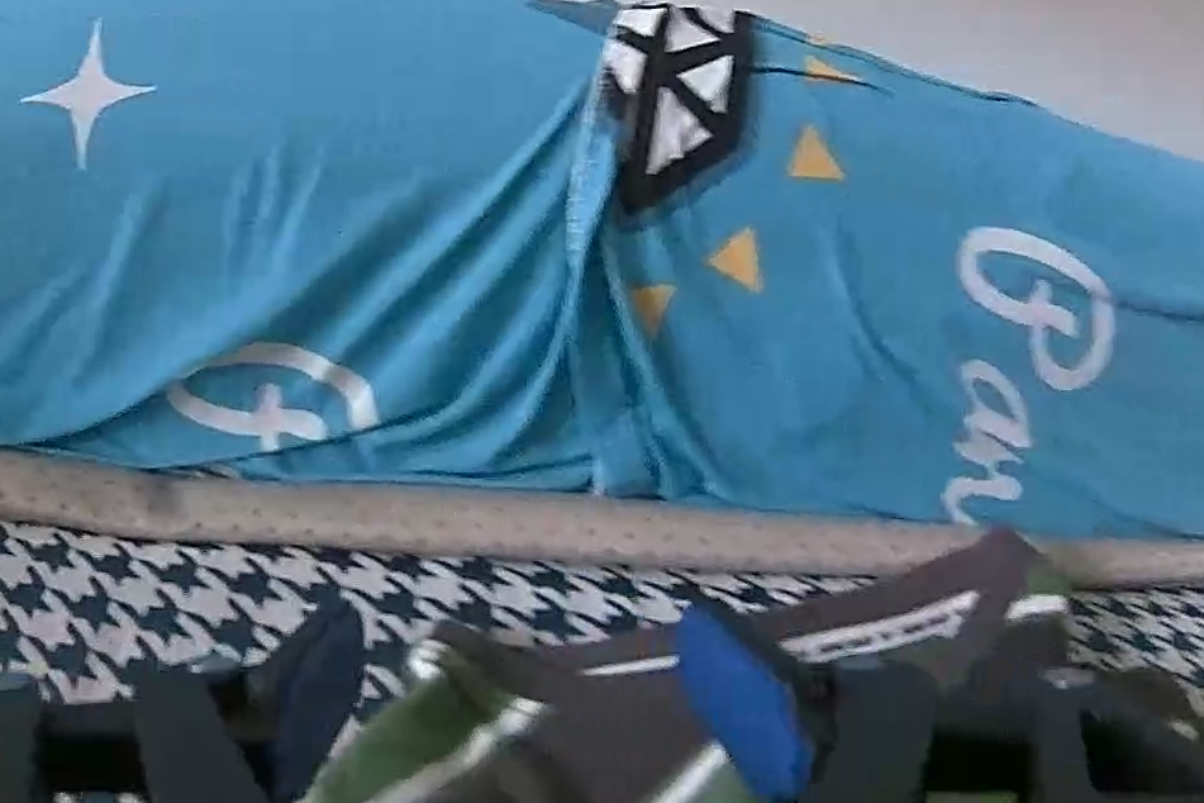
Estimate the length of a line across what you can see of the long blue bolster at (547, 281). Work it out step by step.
True size: about 17.4 cm
Edges: (531, 491), (569, 1)
Apparent size = sqrt((569 - 531)^2 + (491 - 1)^2) = 491 px
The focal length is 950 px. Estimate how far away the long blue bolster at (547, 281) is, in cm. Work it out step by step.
Depth = focal length * true size / apparent size = 950 * 17.4 / 491 = 33.7 cm
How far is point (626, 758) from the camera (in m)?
0.248
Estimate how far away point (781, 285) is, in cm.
32.3
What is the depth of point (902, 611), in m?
0.321
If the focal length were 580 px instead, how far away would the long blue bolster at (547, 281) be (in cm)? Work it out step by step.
Depth = focal length * true size / apparent size = 580 * 17.4 / 491 = 20.6 cm
